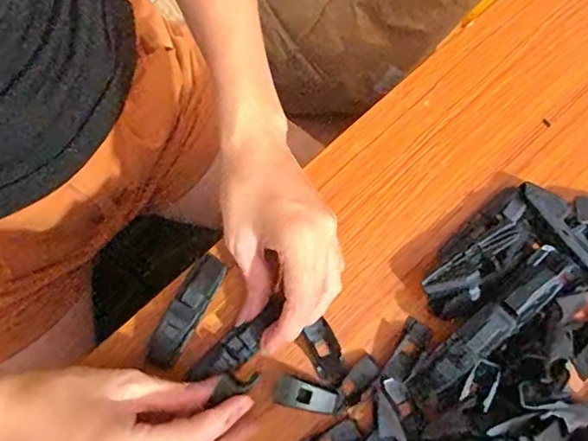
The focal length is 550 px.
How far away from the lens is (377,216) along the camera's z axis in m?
0.373

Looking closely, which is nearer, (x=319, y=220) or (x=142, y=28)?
(x=319, y=220)

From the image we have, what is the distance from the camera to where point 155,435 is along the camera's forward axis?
0.888 feet

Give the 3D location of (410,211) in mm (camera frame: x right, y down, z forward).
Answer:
(79, -6, 374)

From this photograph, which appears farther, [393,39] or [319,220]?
[393,39]

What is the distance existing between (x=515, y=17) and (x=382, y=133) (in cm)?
13.4

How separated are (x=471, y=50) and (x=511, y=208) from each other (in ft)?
0.400

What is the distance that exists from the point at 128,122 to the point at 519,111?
1.009ft

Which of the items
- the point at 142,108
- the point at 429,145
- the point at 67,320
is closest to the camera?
the point at 429,145

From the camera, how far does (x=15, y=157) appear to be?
0.408m

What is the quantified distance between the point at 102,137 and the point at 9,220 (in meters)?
0.098

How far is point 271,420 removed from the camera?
1.137 ft

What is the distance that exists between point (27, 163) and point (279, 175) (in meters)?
0.220

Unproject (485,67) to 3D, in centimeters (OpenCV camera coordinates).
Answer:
(13.7, -11.0, 39.4)

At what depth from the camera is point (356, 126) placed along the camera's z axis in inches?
14.96

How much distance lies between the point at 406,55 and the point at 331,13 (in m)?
0.126

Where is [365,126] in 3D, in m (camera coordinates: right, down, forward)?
(0.049, -0.065, 0.380)

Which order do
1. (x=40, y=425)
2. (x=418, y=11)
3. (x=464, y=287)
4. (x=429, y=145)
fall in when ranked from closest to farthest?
(x=40, y=425) → (x=464, y=287) → (x=429, y=145) → (x=418, y=11)

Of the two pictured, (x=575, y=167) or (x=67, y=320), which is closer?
(x=575, y=167)

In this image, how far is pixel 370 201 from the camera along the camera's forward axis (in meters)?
0.375

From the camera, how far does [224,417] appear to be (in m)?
0.296

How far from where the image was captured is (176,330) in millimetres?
325

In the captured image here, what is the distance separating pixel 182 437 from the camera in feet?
0.907
